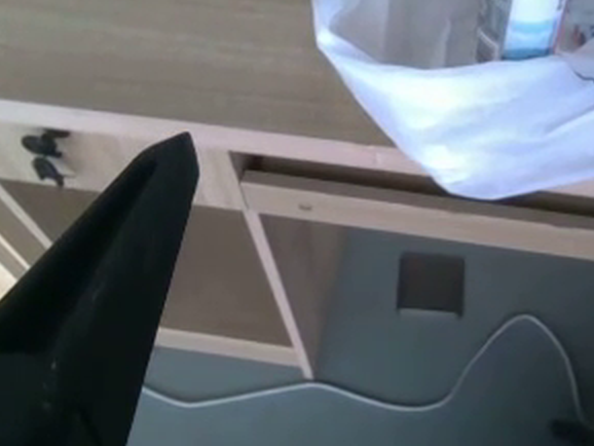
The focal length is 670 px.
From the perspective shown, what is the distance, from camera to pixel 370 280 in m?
1.17

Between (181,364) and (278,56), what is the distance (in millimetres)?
728

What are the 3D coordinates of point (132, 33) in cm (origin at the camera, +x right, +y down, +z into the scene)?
(-12.7, -14.8, 54.5)

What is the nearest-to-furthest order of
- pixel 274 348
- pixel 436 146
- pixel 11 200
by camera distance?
pixel 436 146 < pixel 11 200 < pixel 274 348

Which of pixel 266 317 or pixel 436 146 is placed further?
pixel 266 317

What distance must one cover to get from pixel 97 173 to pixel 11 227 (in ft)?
0.79

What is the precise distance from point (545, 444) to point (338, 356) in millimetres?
345

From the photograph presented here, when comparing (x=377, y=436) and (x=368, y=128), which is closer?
(x=368, y=128)

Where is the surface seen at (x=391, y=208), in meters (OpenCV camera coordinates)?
(0.080, -0.011, 0.561)

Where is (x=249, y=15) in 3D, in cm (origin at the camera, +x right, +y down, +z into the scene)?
(-3.7, -16.6, 54.6)

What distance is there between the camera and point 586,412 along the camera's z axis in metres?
1.01

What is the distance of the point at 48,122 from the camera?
528 millimetres

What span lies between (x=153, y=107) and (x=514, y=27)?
0.26 metres

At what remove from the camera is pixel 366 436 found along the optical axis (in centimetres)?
104.3

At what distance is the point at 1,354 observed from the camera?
0.09 m

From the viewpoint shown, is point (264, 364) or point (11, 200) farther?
point (264, 364)

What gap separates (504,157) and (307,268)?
21.66 inches

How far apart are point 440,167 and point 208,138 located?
0.18m

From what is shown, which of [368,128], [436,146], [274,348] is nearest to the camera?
[436,146]

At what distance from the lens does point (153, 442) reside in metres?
1.08

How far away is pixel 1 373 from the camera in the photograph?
0.278 ft

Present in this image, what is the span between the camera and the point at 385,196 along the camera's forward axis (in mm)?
557

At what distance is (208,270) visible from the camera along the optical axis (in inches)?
41.90
